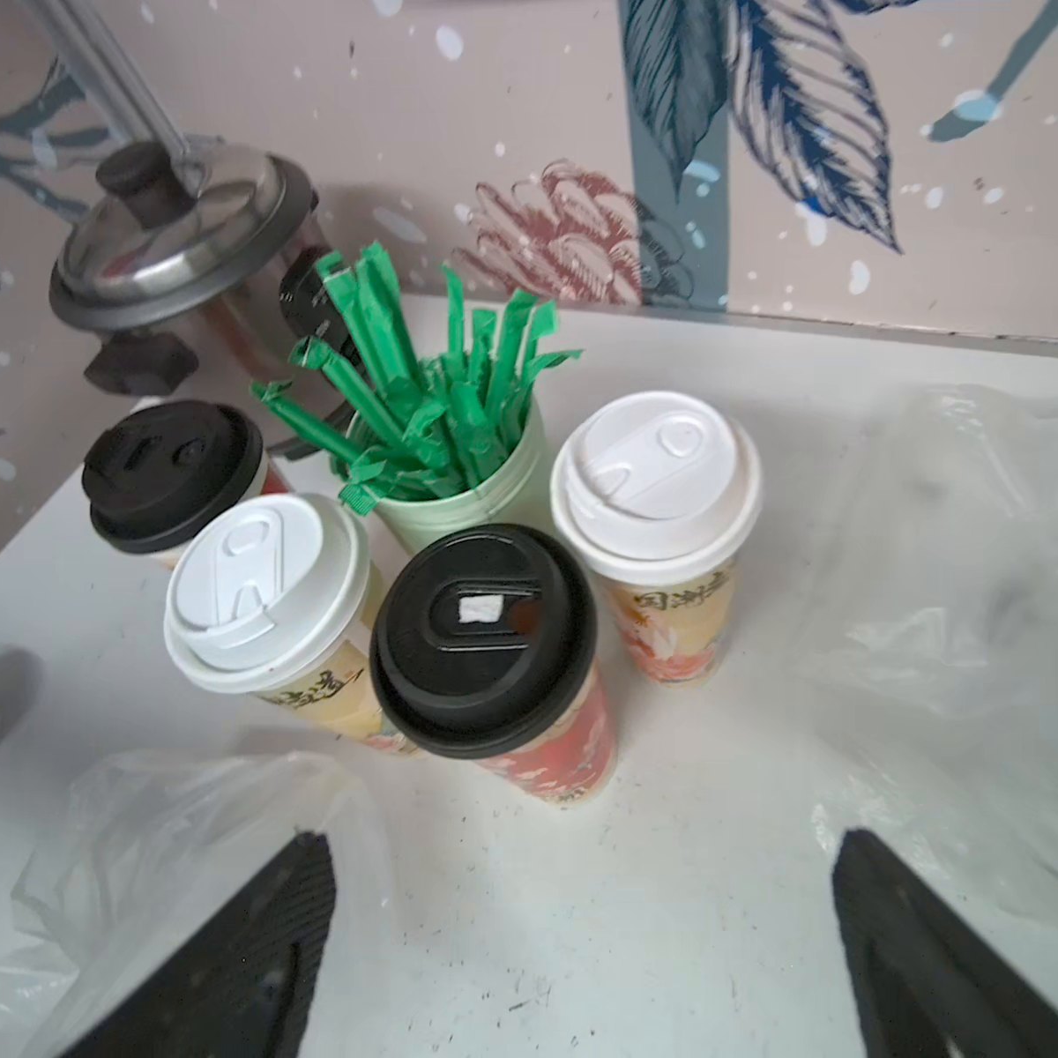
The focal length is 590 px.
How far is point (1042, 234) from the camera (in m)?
0.445
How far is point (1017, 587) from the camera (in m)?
0.366
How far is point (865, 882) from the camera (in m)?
0.086
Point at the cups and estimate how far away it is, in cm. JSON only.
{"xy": [482, 630], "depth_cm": 21.8}
